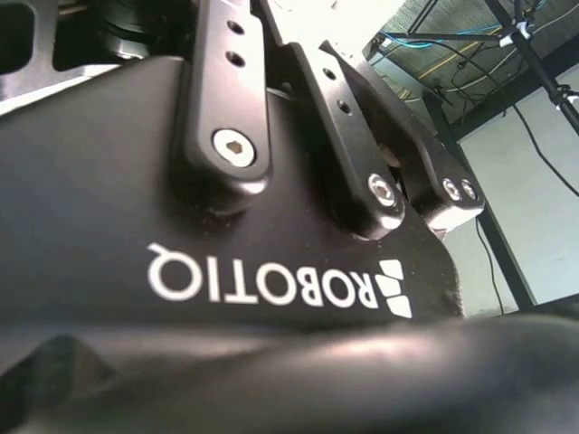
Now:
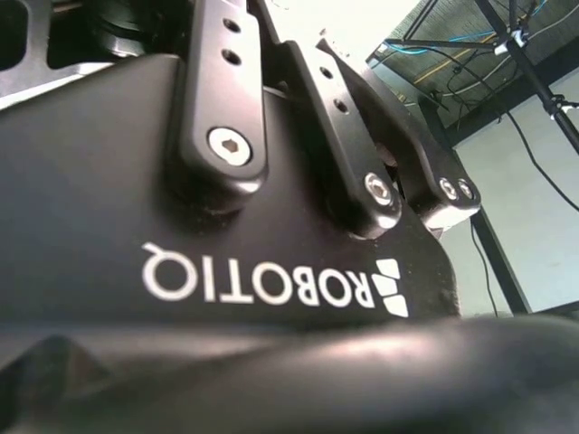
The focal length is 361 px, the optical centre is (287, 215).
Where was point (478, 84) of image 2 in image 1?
[483, 78]
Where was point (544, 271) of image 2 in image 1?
[550, 265]
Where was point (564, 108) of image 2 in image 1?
[569, 98]
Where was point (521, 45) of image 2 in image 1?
[527, 37]
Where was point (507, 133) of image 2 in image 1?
[512, 126]
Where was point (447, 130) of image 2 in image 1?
[451, 125]
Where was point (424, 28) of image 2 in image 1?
[428, 22]
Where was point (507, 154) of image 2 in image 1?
[512, 148]
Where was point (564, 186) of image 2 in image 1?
[570, 180]
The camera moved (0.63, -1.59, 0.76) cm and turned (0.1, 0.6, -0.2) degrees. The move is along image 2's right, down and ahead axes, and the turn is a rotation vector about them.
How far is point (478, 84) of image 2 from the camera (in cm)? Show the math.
Match in image 1: (483, 78)
Lens distortion: small
With the camera's turn undone = (483, 78) rotated by (-0.1, -0.6, 0.2) degrees = (478, 80)
Shift in y = 80 − 84 = -4 px, too small to triangulate
Depth ≈ 121.5 cm
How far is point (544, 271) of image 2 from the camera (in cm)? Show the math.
Match in image 1: (550, 265)
Lens distortion: small
With the camera's turn undone = (550, 265) rotated by (-0.1, -0.6, 0.2) degrees = (544, 266)
Shift in y = 266 − 271 = -5 px, too small to triangulate
Depth ≈ 119.0 cm
